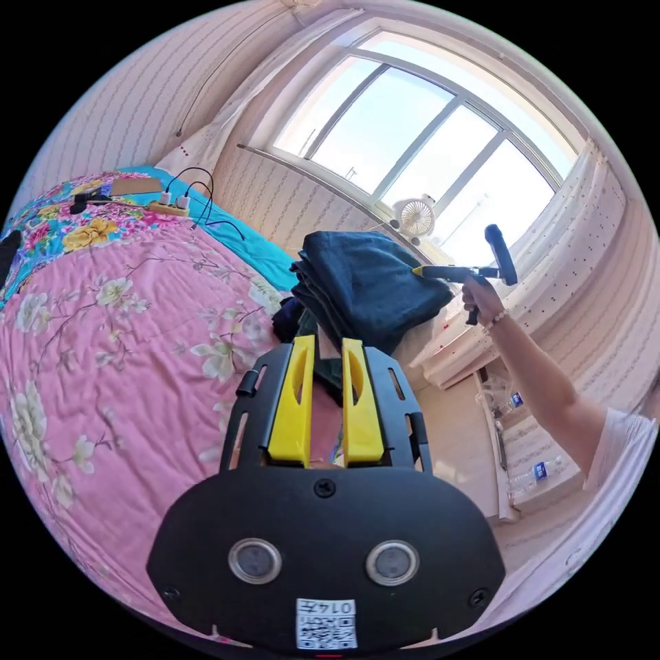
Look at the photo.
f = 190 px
Question: In the actual world, the point at x=249, y=238 is how far from the point at x=435, y=368?
Options: 132.9 centimetres | 36.5 centimetres | 19.1 centimetres | 69.6 centimetres
Answer: 132.9 centimetres

Question: Estimate how far from the lens the point at x=249, y=238 is.
Options: 120.1 centimetres | 68.3 centimetres
Answer: 68.3 centimetres

Question: Please determine how far apart the point at x=475, y=291 and the point at x=204, y=207 are.
Options: 40.2 centimetres | 103.4 centimetres | 64.5 centimetres
Answer: 103.4 centimetres

Question: Depth of the point at x=452, y=322 from the viewer?
Options: 50.5 centimetres | 110.8 centimetres
Answer: 110.8 centimetres

Question: Depth reading at the point at x=372, y=464?
Options: 10.9 centimetres | 6.0 centimetres
Answer: 6.0 centimetres

